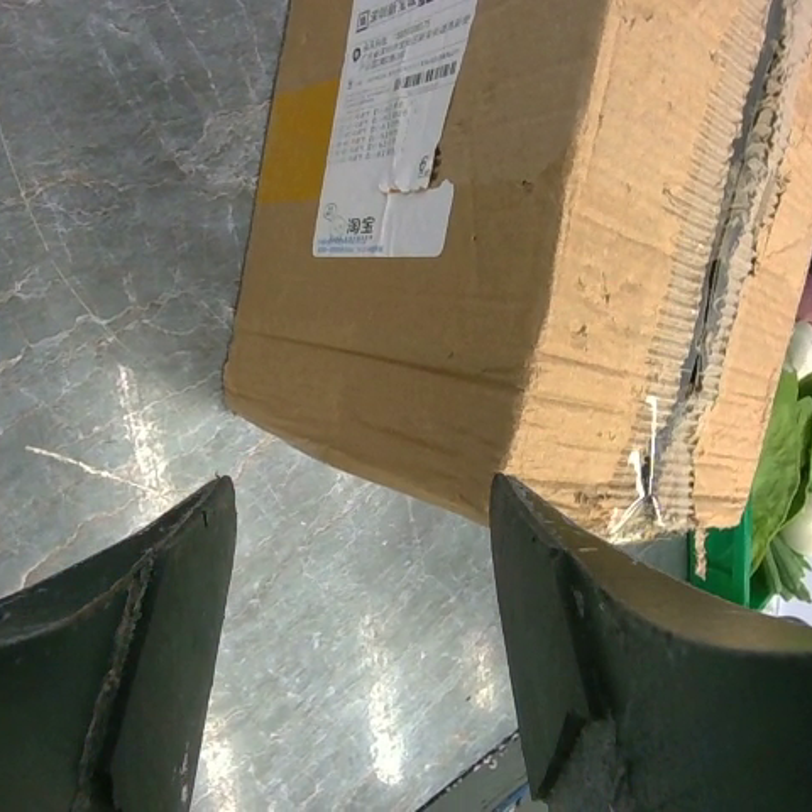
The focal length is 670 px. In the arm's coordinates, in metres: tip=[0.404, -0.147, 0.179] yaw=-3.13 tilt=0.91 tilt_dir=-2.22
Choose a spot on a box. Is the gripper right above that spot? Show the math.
Box: pixel (538, 212)
Going straight down, the gripper lands at: (120, 394)
Gap right in the image ≈ 0.060 m
Gap up in the image ≈ 0.064 m
Image right, in the arm's axes = (cos(yaw), sin(yaw)) = (cos(-3.13), sin(-3.13)) = (-1.000, -0.012)
Image up, in the arm's axes = (-sin(yaw), cos(yaw)) = (0.012, -1.000)
Move = gap right × image right + gap up × image up = 0.060 × (-1.000, -0.012) + 0.064 × (0.012, -1.000) = (-0.059, -0.065) m
New position = tip + move = (0.404, -0.147) + (-0.059, -0.065) = (0.345, -0.212) m
Distance to move = √((-0.059)² + (-0.065)²) = 0.088 m
Lined up (within 0.02 m)? 0.088 ≥ 0.02, so no
